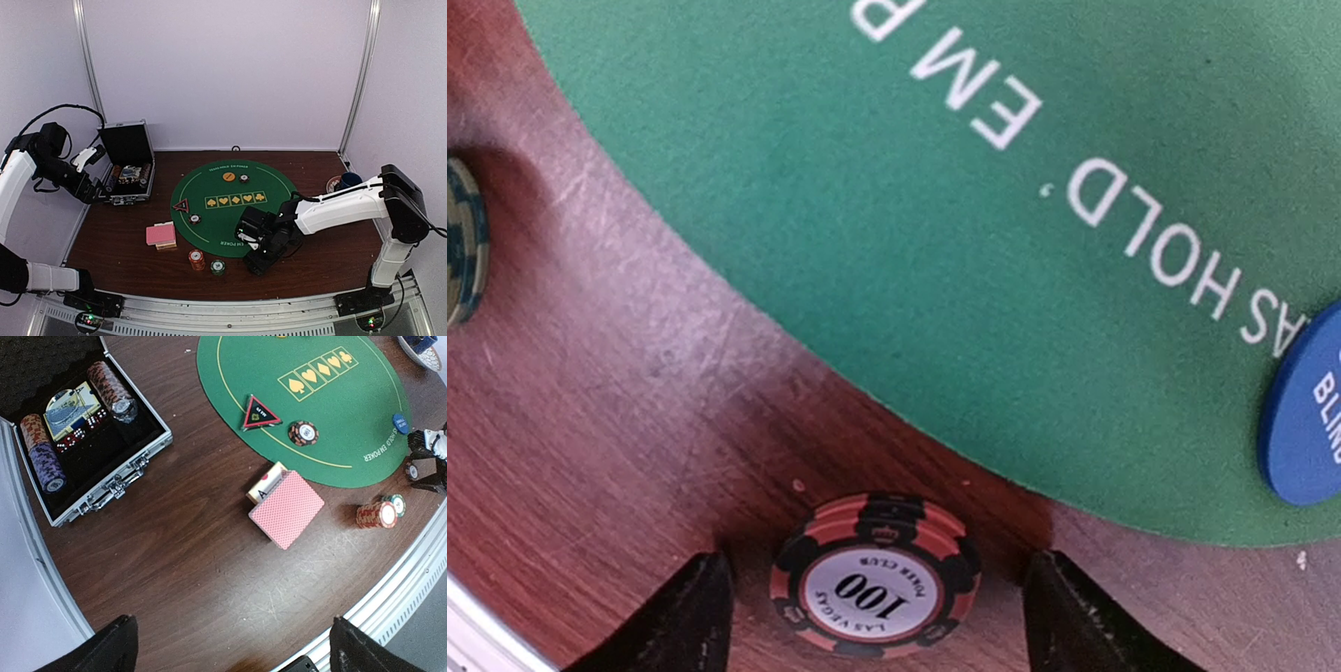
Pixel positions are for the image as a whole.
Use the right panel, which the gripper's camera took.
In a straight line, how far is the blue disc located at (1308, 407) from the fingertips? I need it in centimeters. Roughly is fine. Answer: Distance is 10 cm.
